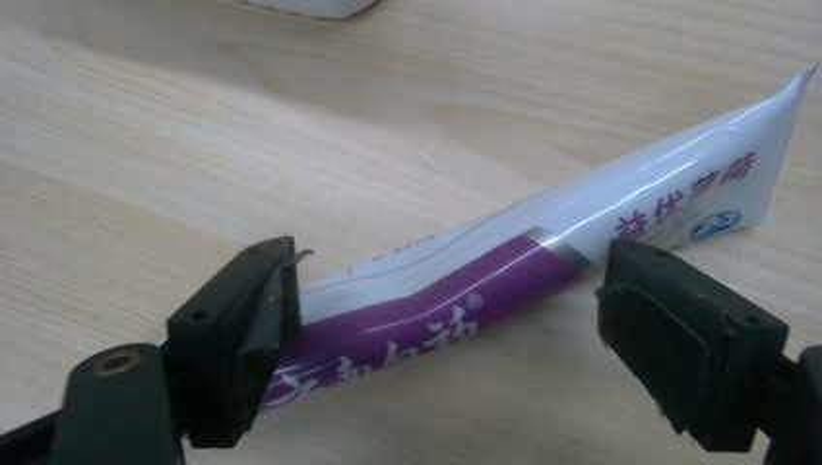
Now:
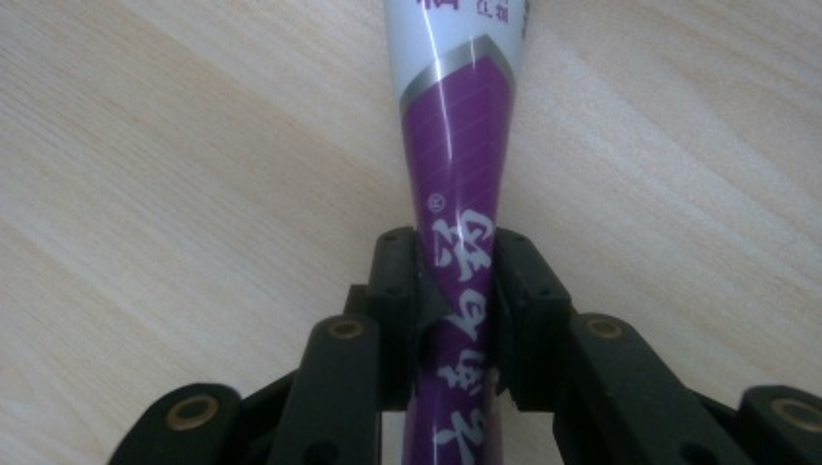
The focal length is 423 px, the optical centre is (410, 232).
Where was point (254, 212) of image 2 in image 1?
hidden
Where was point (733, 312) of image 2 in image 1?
hidden
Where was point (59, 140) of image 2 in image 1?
[77, 315]
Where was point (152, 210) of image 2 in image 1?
hidden
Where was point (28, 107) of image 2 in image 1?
[50, 292]
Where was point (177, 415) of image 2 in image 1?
on the gripper
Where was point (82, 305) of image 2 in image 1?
out of view
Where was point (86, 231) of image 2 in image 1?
hidden
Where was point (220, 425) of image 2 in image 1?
on the gripper
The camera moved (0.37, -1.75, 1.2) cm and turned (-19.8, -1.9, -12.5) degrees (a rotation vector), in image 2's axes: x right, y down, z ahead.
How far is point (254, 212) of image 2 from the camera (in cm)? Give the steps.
Match in image 1: hidden, so can't triangulate
Depth by eye ≈ 12.6 cm
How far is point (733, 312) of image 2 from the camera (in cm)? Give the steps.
Match in image 1: hidden, so can't triangulate
Depth by eye ≈ 10.9 cm
